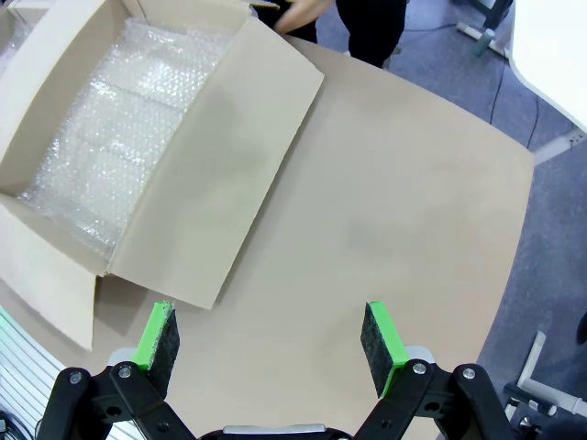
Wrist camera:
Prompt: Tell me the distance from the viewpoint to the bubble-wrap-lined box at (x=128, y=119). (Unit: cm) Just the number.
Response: 42.1

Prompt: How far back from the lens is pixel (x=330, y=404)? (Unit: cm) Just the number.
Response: 37.1

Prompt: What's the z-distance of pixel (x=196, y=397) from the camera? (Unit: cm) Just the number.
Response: 37.3

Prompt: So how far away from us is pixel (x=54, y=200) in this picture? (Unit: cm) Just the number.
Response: 40.6

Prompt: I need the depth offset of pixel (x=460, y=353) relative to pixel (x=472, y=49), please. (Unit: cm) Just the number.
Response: -108.3

